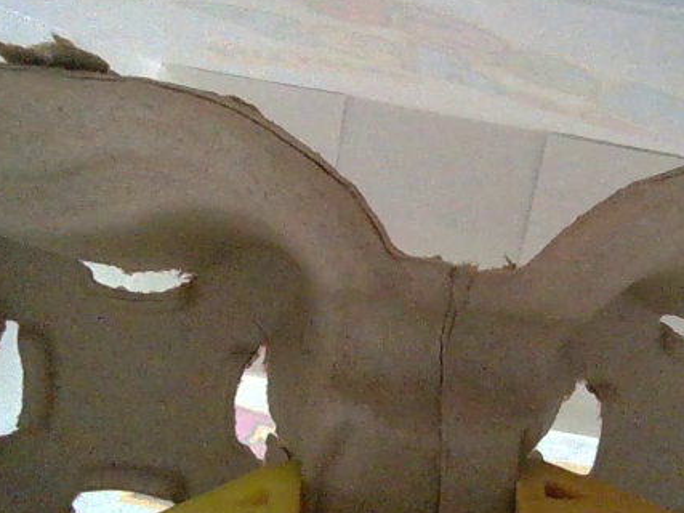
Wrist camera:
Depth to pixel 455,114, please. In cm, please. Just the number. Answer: 22.2
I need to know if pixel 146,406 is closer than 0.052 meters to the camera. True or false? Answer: false
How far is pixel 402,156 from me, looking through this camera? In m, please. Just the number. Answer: 0.228
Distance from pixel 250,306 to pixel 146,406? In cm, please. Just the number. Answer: 3.3
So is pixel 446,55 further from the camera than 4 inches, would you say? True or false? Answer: true
